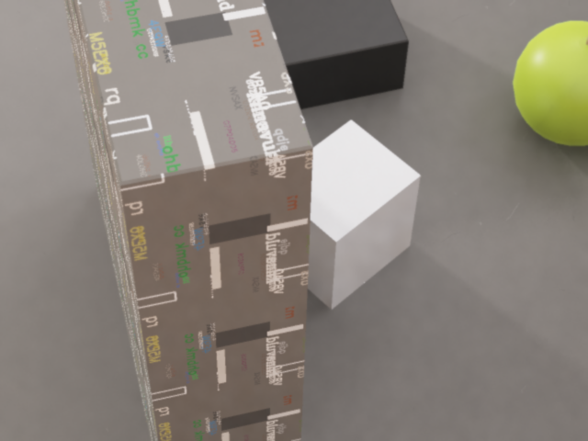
<question>What's the z-distance of the surface at 326,145 from the camera? (Unit: centimeters) No need to be exact. Digits only.</question>
<answer>67</answer>
<question>What's the depth to the surface at 39,143? (Unit: centimeters) No need to be exact. Digits only.</question>
<answer>75</answer>
<question>What's the straight distance from the block at pixel 356,212 over to the surface at 463,380? (Unit: centimeters) No need to be exact. Digits only.</question>
<answer>10</answer>
